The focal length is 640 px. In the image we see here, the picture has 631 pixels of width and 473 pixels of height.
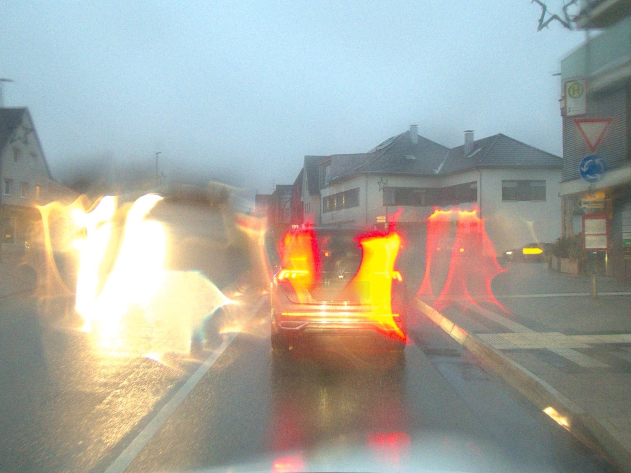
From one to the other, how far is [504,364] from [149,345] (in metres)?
4.64

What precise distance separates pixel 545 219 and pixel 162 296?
44.9 meters

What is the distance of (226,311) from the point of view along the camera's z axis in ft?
40.5

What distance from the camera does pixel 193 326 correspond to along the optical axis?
10524mm

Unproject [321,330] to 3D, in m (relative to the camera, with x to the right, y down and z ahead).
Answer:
(0.08, 1.08, 7.65)

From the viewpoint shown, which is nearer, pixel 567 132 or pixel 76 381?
pixel 76 381

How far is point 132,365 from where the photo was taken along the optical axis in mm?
7375

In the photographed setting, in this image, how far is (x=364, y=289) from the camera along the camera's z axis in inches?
304

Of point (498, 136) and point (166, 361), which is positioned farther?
point (498, 136)

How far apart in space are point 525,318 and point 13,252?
55.4 m

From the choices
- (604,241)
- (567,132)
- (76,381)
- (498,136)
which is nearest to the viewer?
(76,381)

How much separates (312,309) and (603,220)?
1850cm

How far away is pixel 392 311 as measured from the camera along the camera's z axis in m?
7.72

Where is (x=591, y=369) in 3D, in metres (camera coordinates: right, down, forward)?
(2.88, 1.31, 6.59)

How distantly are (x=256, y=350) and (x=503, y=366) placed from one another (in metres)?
3.12

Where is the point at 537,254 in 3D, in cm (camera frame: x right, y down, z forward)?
(1493, 118, 4264)

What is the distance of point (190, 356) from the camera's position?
800 cm

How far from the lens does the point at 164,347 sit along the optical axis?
8606 millimetres

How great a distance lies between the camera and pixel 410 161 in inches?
2453

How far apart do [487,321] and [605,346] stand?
7.07 feet

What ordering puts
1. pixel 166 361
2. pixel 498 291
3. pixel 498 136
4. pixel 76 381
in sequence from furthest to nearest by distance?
pixel 498 136, pixel 498 291, pixel 166 361, pixel 76 381

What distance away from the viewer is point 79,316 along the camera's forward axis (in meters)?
11.2

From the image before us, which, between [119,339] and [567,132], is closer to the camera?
[119,339]
